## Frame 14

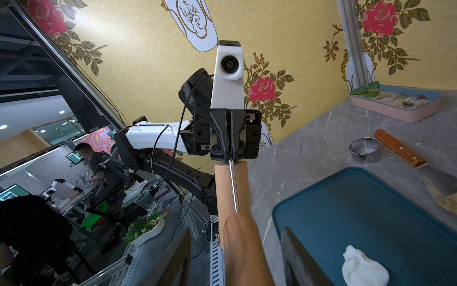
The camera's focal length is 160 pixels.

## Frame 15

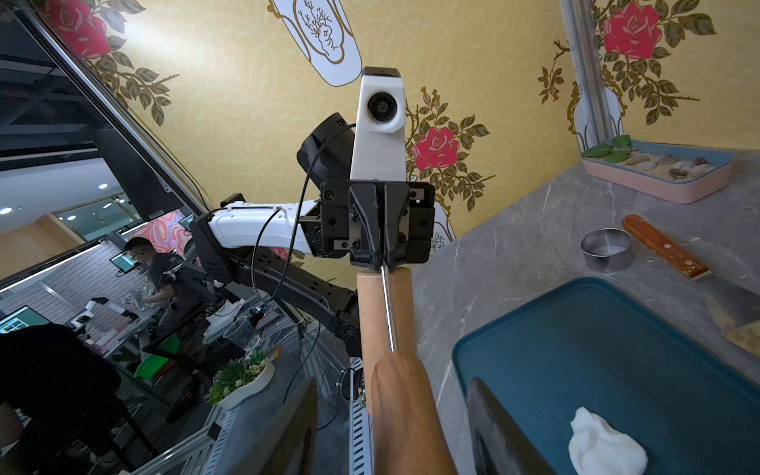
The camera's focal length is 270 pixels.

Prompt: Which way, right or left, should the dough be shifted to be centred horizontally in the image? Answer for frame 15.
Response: Left

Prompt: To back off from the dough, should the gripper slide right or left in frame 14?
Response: Left

